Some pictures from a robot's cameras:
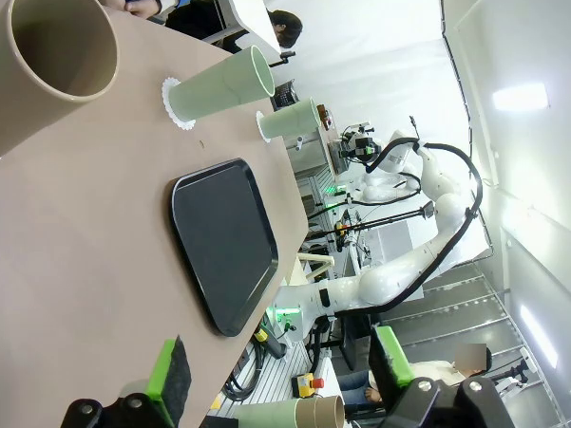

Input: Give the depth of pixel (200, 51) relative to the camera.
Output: ~26.4 in.
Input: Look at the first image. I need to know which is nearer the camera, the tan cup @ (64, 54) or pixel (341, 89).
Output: The tan cup @ (64, 54).
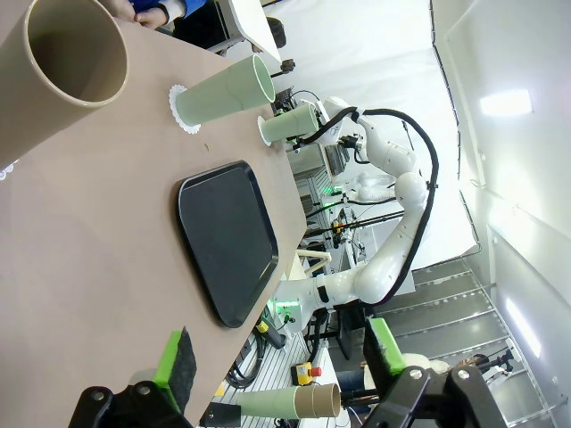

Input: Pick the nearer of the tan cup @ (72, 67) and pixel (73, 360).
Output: The tan cup @ (72, 67).
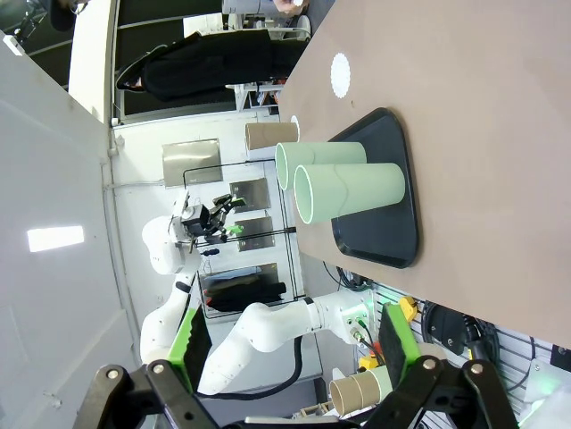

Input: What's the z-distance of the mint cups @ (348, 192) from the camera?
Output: ~17.6 in.
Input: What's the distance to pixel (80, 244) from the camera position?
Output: ~111.6 in.
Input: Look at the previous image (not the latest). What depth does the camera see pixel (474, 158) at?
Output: ~139.9 in.
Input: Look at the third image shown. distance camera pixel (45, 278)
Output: ~81.3 in.
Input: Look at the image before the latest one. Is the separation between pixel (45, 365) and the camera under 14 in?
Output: Yes.
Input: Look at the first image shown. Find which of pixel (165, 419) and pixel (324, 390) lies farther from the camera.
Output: Pixel (324, 390).
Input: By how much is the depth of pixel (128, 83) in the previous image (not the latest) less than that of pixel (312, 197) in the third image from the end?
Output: 82.8 in.
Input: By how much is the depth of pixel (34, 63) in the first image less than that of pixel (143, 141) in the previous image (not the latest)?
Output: 9.3 in.
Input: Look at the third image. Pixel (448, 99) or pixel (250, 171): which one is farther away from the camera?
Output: Pixel (250, 171).
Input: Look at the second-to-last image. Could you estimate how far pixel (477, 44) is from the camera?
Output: ~99.4 in.
